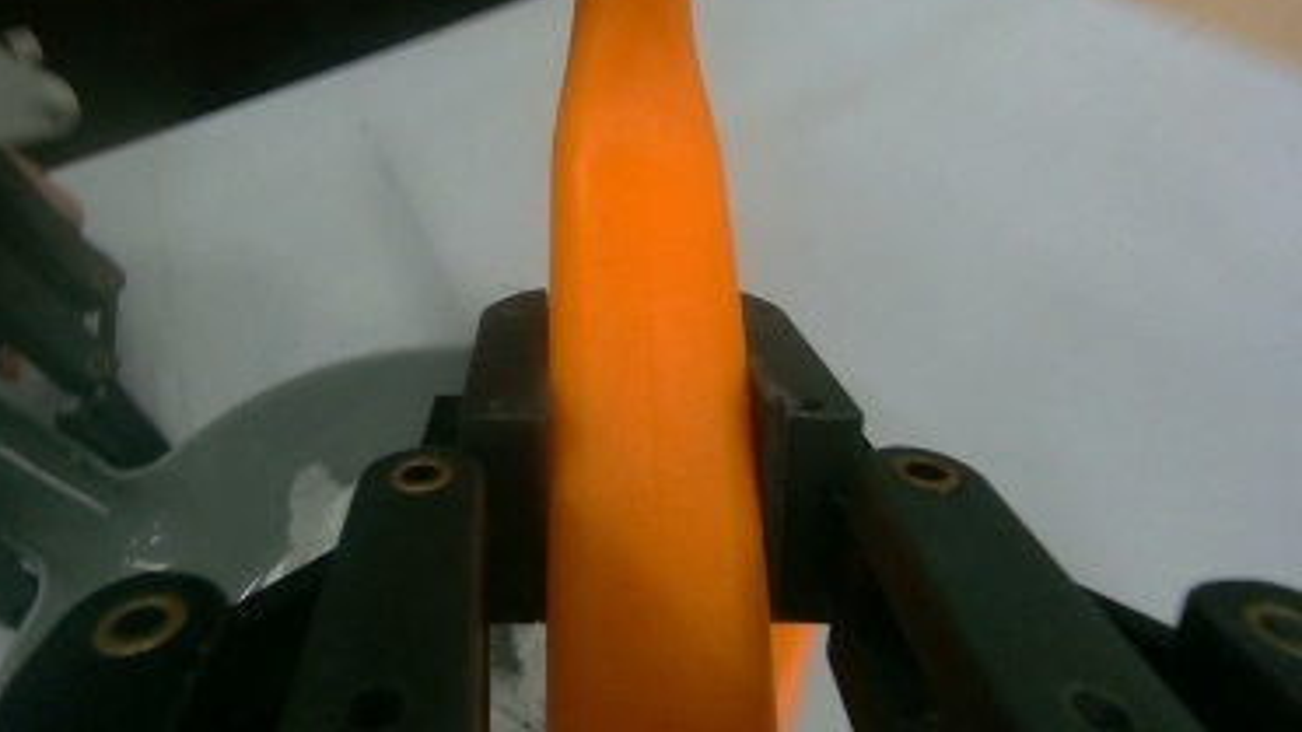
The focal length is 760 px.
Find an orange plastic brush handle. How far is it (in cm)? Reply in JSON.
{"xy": [659, 632], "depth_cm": 7.2}
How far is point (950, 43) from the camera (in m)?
0.309
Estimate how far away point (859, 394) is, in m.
0.213
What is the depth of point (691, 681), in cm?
7.0
